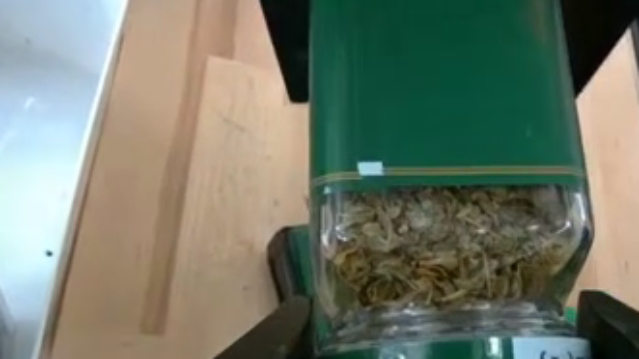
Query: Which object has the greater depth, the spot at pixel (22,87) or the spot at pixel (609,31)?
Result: spot at pixel (22,87)
